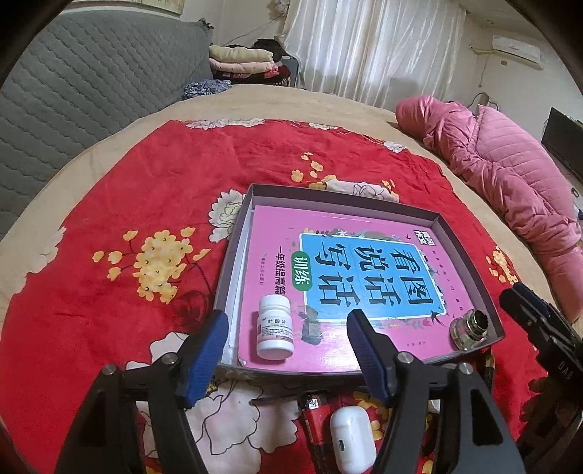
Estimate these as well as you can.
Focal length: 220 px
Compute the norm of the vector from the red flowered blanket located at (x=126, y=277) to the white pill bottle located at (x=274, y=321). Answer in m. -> approximately 0.16 meters
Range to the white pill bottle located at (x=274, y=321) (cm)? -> approximately 16 centimeters
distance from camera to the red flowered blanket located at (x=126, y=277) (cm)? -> approximately 18 centimeters
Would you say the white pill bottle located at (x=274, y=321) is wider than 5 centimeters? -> no
